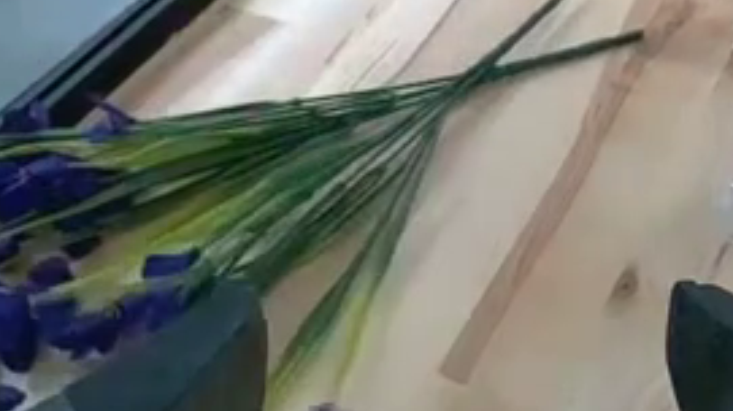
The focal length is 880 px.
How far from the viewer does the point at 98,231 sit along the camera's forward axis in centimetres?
38.4

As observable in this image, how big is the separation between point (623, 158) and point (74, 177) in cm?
23.6

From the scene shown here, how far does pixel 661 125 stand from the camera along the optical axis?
1.275ft

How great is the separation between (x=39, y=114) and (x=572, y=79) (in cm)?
25.3

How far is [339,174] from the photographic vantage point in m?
0.382

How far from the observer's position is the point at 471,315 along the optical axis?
337 millimetres

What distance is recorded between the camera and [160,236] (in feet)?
1.240

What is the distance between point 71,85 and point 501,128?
0.699ft

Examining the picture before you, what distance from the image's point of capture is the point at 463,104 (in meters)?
0.413

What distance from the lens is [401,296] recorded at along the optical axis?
0.347 meters

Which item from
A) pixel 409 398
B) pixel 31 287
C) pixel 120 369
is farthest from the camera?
pixel 31 287

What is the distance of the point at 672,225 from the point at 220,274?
0.181 meters

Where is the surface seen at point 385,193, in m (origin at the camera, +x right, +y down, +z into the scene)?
(0.008, -0.006, 0.378)

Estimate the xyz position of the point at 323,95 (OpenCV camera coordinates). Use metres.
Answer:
(-0.020, -0.052, 0.417)

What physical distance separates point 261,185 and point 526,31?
0.515 feet

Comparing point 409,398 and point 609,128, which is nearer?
point 409,398

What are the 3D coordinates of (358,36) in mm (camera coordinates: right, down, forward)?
(-4, -89, 458)

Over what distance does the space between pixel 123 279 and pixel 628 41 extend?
0.263m

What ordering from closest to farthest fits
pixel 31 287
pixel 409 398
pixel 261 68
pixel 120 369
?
pixel 120 369, pixel 409 398, pixel 31 287, pixel 261 68

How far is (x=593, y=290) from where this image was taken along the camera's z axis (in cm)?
33.7

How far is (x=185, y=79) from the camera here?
1.490ft

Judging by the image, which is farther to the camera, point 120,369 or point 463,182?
point 463,182

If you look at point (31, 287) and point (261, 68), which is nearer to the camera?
point (31, 287)
